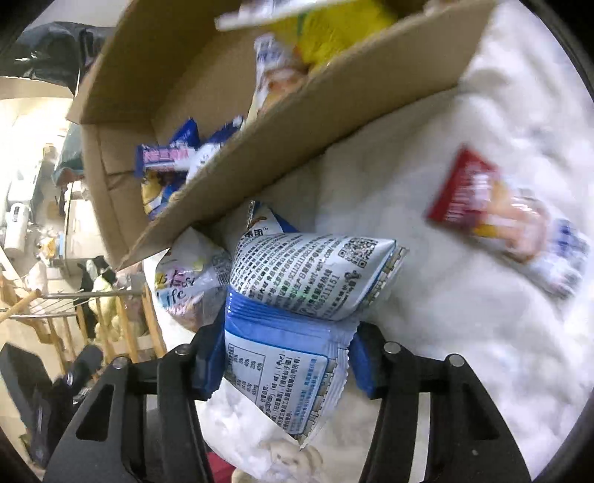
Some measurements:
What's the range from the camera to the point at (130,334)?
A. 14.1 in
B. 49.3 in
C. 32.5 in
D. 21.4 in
B. 49.3 in
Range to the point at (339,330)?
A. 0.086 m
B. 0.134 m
A. 0.086 m
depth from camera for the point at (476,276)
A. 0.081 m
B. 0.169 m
A. 0.081 m
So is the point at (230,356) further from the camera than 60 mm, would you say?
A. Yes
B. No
A. Yes
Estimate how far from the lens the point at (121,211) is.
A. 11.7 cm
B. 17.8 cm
B. 17.8 cm
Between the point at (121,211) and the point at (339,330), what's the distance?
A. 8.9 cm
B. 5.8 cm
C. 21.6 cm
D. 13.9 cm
C. 21.6 cm
